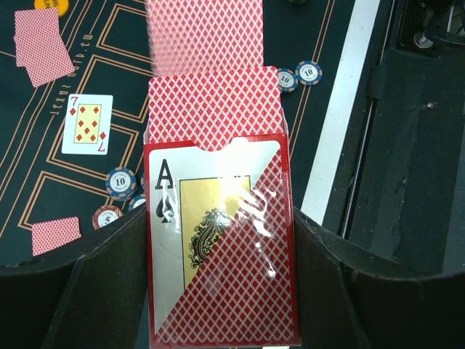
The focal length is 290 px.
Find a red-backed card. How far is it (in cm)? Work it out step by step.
Location: (196, 35)
Edge pixels: (149, 38), (262, 36)
Span in the image = √((262 - 149)² + (38 - 36)²) = 113 px
Physical span ≈ 5.5 cm
Distance = focal length · physical span / span in the image = 290 · 5.5 / 113 = 14.1 cm
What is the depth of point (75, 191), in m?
0.384
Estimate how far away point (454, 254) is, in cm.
39.0
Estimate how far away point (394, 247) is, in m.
0.388
